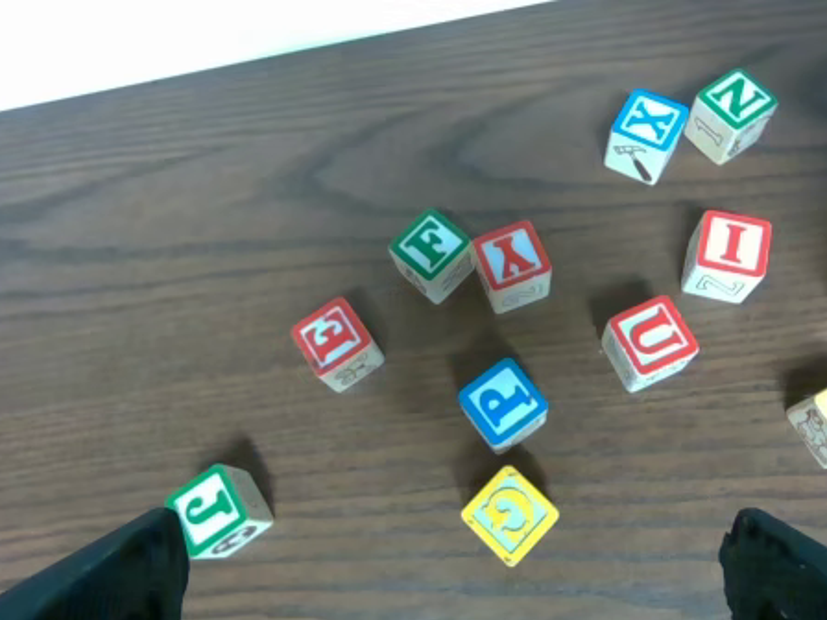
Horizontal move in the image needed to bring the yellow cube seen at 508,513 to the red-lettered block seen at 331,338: left.
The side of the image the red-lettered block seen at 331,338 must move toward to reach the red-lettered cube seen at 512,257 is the right.
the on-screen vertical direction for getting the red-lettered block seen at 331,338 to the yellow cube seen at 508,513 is down
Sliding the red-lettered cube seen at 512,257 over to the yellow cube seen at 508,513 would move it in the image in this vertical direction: down.
